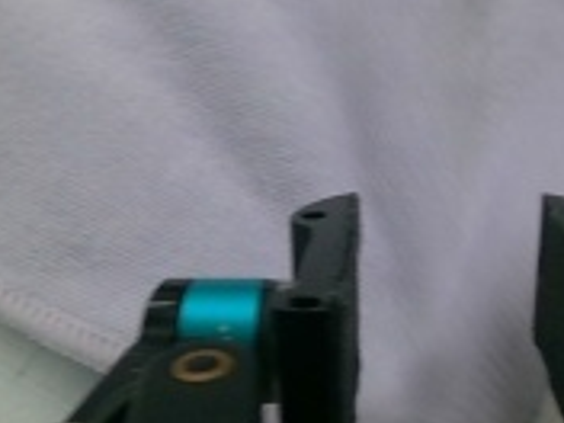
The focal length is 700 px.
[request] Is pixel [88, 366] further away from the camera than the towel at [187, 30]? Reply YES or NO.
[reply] NO
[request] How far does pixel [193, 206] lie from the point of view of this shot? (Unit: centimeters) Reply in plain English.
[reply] The distance from the camera to pixel [193, 206] comes out to 16.2 centimeters.
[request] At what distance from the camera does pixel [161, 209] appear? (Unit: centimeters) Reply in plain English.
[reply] The camera is separated from pixel [161, 209] by 16.3 centimeters.
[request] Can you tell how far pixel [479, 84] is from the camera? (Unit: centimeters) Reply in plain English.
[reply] In camera coordinates, pixel [479, 84] has a depth of 17.5 centimeters.
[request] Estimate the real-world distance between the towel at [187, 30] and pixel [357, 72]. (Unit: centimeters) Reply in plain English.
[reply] As the crow flies, the towel at [187, 30] to pixel [357, 72] is 4.8 centimeters.
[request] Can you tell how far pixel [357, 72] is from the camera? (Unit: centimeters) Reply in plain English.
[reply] Measured from the camera, pixel [357, 72] is 17.9 centimeters away.
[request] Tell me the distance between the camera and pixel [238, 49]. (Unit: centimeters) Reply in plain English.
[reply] From the look of it, pixel [238, 49] is 18.6 centimeters from the camera.
